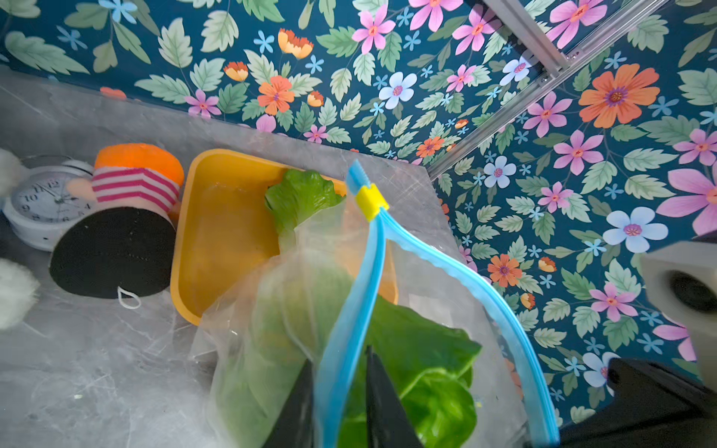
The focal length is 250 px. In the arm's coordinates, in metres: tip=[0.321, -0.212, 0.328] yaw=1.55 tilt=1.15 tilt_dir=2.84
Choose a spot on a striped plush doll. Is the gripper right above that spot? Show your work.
Striped plush doll: pixel (113, 254)
Going straight down, the gripper lands at: (215, 395)
Gap right in the image ≈ -0.139 m
Gap up in the image ≈ 0.107 m
Image right, in the arm's axes = (cos(yaw), sin(yaw)) = (cos(1.55), sin(1.55)) = (0.021, 1.000)
Image up, in the arm's axes = (-sin(yaw), cos(yaw)) = (-1.000, 0.021)
Move = gap right × image right + gap up × image up = -0.139 × (0.021, 1.000) + 0.107 × (-1.000, 0.021) = (-0.110, -0.137) m
Target = tip + move = (0.321, -0.212) + (-0.110, -0.137) = (0.211, -0.349) m
Distance to move = √((-0.110)² + (-0.137)²) = 0.176 m
Lined up (within 0.02 m)? 0.176 ≥ 0.02, so no
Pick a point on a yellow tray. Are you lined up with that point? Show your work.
Yellow tray: pixel (227, 238)
Going straight down, the gripper lands at: (215, 395)
Gap right in the image ≈ -0.038 m, ignoring height (the point only appears right of the landing spot because of the viewpoint)
Gap up in the image ≈ 0.199 m
Image right, in the arm's axes = (cos(yaw), sin(yaw)) = (cos(1.55), sin(1.55)) = (0.021, 1.000)
Image up, in the arm's axes = (-sin(yaw), cos(yaw)) = (-1.000, 0.021)
Move = gap right × image right + gap up × image up = -0.038 × (0.021, 1.000) + 0.199 × (-1.000, 0.021) = (-0.200, -0.034) m
Target = tip + move = (0.321, -0.212) + (-0.200, -0.034) = (0.121, -0.246) m
Distance to move = √((-0.200)² + (-0.034)²) = 0.203 m
Lined up (within 0.02 m)? 0.203 ≥ 0.02, so no
